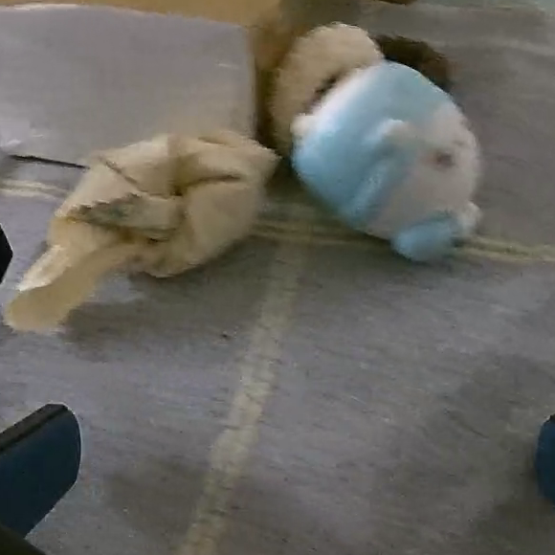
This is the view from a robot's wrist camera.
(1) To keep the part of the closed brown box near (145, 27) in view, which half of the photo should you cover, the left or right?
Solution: right
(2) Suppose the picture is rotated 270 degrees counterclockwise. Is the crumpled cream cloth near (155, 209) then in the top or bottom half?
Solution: top
